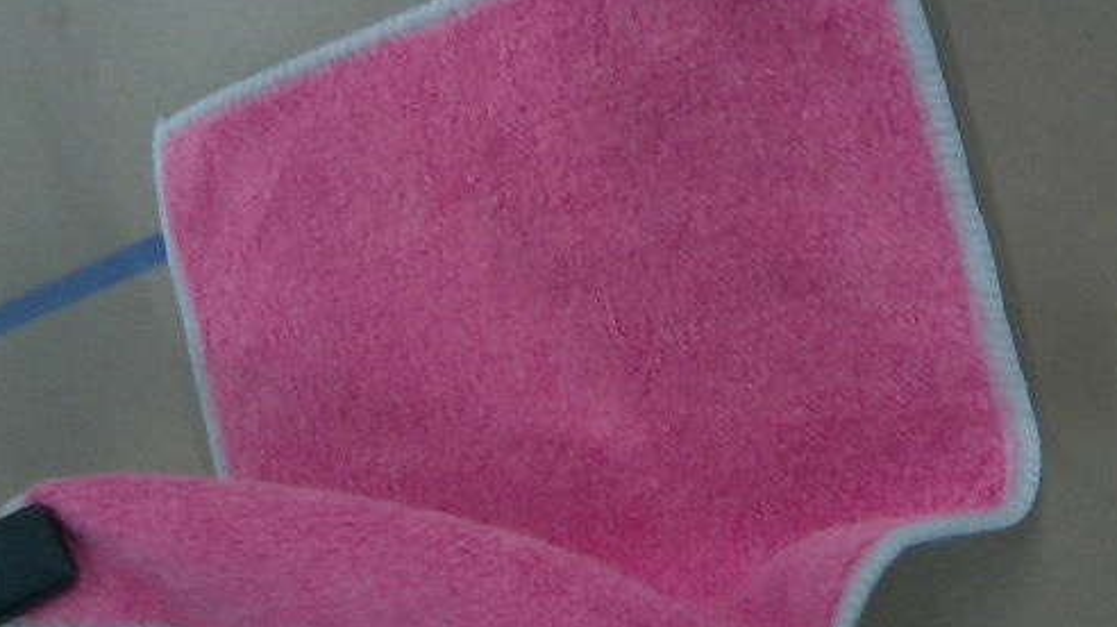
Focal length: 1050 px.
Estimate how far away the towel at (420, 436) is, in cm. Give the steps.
Physical size: about 21.7 cm
Endpoints: (81, 581), (973, 201)
Apparent size = sqrt((973 - 81)^2 + (581 - 201)^2) = 970 px
Depth = focal length * physical size / apparent size = 1050 * 21.7 / 970 = 23.5 cm
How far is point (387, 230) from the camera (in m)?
0.293
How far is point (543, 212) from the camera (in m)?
0.268
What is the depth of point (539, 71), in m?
0.267
